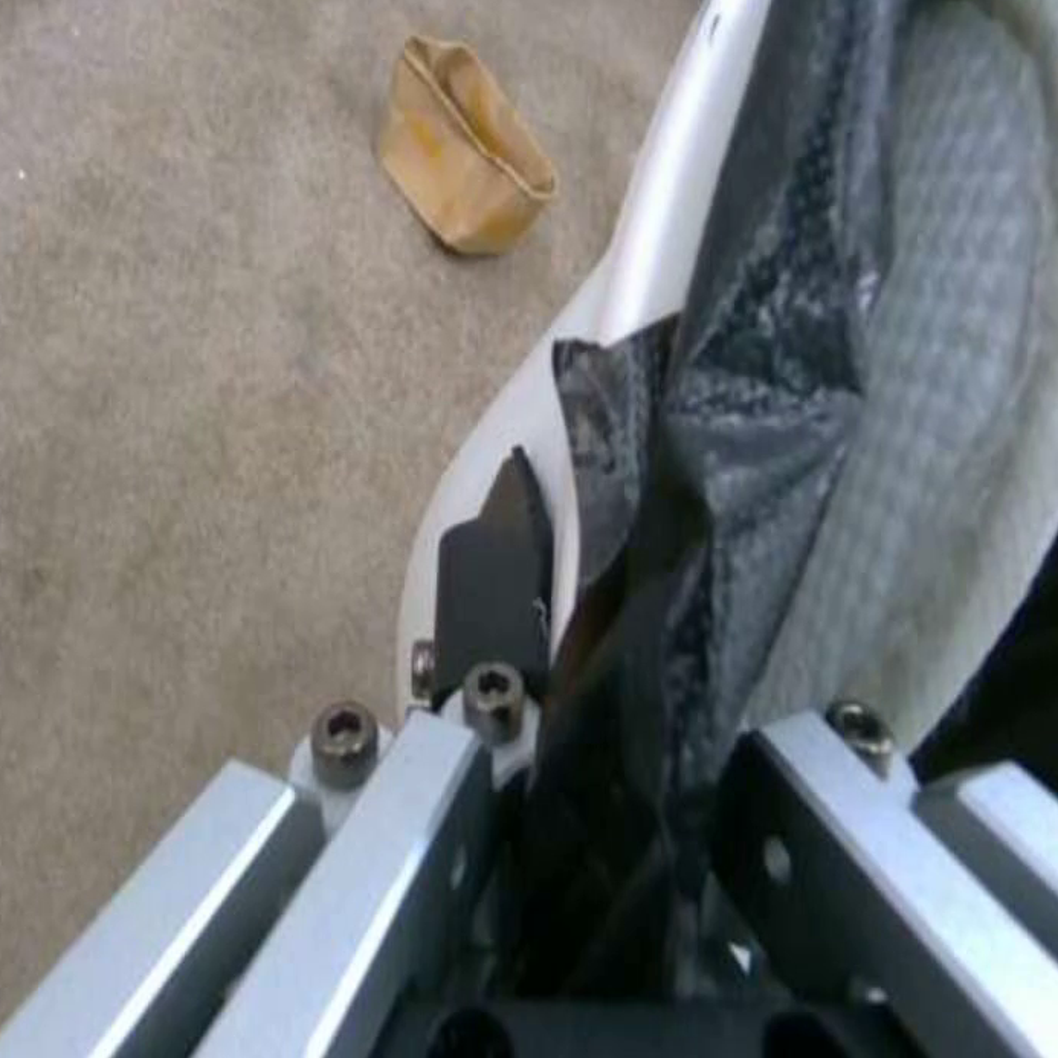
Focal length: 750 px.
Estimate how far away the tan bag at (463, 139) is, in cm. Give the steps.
True size ~ 12.3 cm
Edges: (399, 186), (512, 105)
Apparent size = sqrt((512 - 399)**2 + (186 - 105)**2) = 139 px
Distance = focal length * true size / apparent size = 750 * 12.3 / 139 = 66.4 cm
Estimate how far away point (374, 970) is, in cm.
6.6
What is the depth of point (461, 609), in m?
0.112
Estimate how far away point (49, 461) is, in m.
0.448
